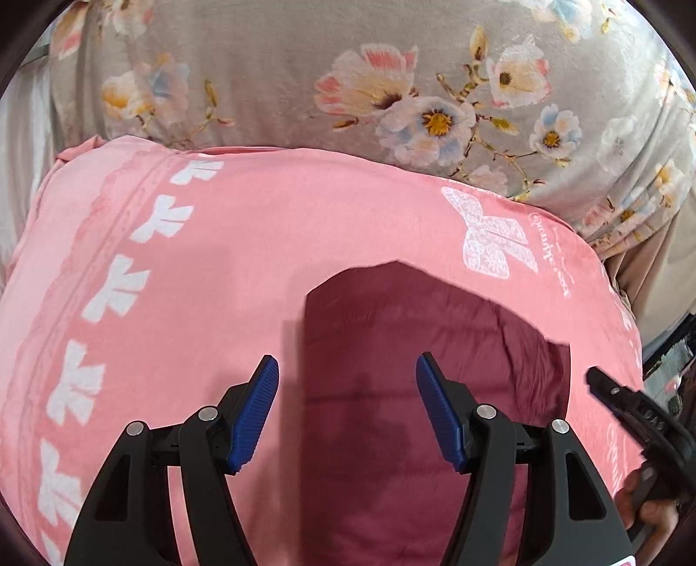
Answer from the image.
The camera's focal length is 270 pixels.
What's the depth to the pink blanket located at <218, 269>? In inches, please. Leave out the unit. Answer "not visible" if you can't see it.

13.1

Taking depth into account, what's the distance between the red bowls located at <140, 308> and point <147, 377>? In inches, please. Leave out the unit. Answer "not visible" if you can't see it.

not visible

Locate the grey floral fabric and estimate the distance from the camera (inches). Answer "not visible" if you can't see it.

<348, 79>, 14.6 inches

Is point <210, 246> farther from the camera than point <497, 233>?

nope

At what distance from the camera does point <319, 77> appear? In inches, please. Leave out the unit.

14.3

